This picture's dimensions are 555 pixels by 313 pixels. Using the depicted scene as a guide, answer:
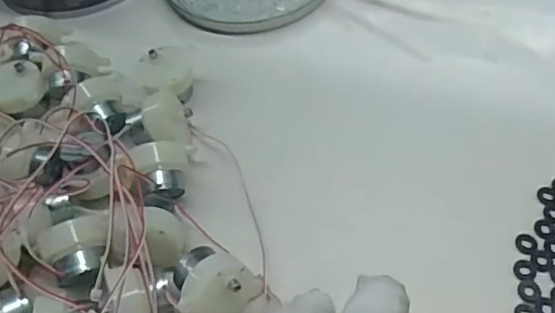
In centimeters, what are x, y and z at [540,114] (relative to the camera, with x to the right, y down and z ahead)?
(15.2, -2.4, 31.2)

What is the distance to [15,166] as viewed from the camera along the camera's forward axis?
0.976 ft

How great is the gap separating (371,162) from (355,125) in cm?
2.7

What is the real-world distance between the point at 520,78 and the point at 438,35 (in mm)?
59

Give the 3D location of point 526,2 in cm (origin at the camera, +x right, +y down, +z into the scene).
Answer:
(16.8, -10.3, 35.9)

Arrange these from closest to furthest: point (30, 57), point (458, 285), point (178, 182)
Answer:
point (458, 285) → point (178, 182) → point (30, 57)

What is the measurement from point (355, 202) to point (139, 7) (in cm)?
21.5

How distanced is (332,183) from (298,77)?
0.078 m

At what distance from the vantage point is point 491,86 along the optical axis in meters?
0.328

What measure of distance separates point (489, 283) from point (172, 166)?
0.170m

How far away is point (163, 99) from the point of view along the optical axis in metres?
0.314

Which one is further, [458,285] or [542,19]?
[542,19]

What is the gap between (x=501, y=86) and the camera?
0.328m

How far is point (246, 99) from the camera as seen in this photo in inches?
13.14

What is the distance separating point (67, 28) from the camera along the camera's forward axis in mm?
376

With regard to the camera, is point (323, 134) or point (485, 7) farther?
point (485, 7)

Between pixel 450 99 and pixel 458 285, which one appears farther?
pixel 450 99

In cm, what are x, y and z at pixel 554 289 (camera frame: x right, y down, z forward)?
(13.0, 6.3, 25.9)

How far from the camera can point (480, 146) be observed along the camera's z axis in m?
0.308

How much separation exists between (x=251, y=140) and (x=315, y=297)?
103 millimetres

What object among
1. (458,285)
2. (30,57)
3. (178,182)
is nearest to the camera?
(458,285)

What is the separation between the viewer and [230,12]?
1.276ft

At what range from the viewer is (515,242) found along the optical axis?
27.4 cm
